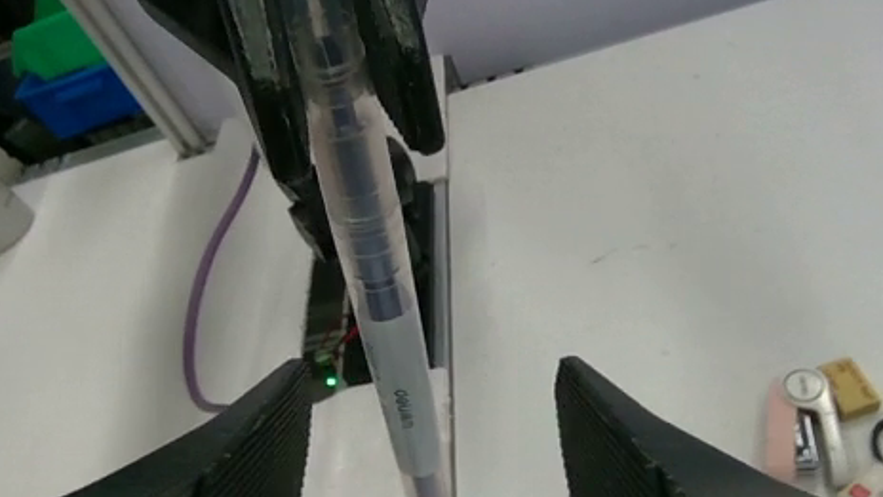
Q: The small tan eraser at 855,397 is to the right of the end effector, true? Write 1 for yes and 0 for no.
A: 1
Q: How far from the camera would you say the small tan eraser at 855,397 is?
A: 41.9 cm
